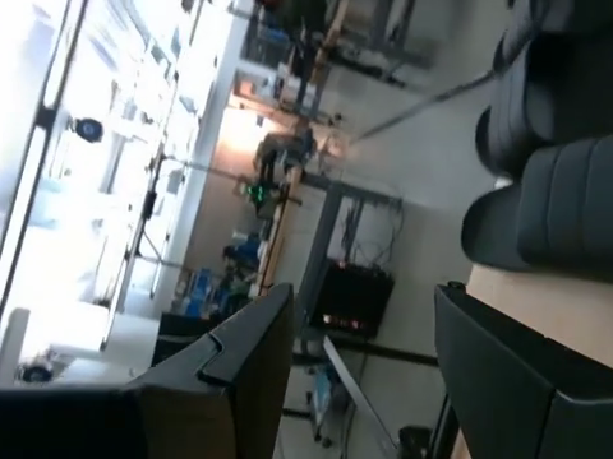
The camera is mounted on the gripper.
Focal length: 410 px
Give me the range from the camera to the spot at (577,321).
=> Around 0.296 metres.
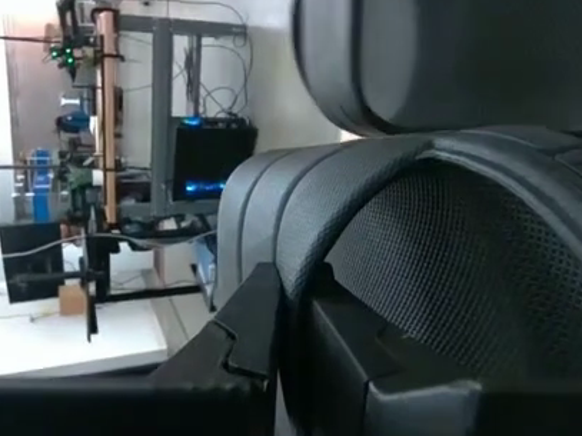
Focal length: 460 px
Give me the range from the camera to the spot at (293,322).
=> Around 0.093 metres.
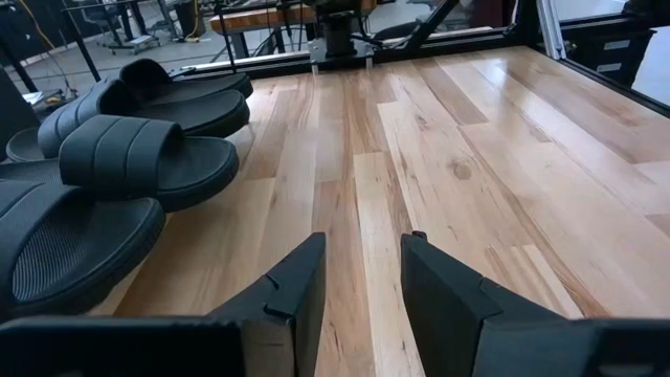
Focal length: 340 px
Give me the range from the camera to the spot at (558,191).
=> Around 0.317 metres.
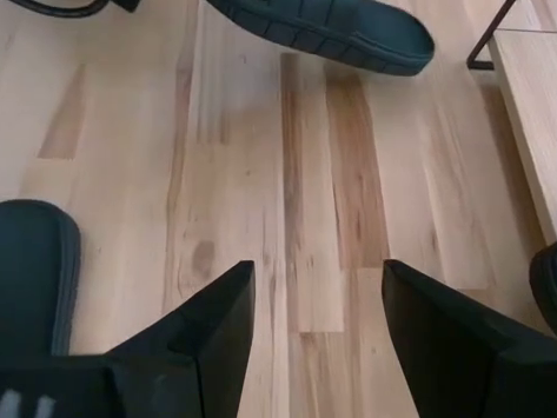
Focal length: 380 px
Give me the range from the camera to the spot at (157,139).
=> Around 0.345 metres.
